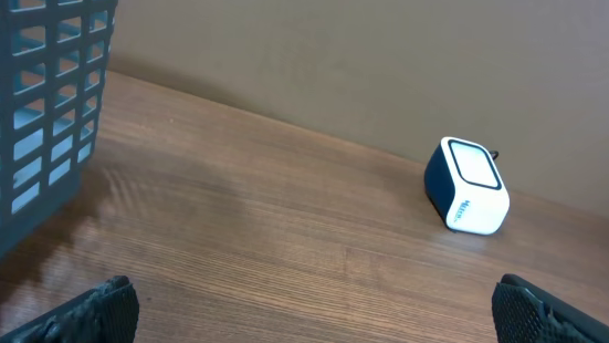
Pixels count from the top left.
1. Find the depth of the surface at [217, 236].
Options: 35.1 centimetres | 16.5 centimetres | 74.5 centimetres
35.1 centimetres
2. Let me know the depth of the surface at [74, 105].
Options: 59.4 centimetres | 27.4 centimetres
27.4 centimetres
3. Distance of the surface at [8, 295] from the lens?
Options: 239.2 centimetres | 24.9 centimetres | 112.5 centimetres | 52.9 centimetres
24.9 centimetres
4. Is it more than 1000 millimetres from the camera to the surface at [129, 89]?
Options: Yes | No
No
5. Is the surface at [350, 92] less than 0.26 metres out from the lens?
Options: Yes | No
No
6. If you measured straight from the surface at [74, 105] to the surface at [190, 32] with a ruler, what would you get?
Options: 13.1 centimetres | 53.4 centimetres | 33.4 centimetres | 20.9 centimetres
33.4 centimetres
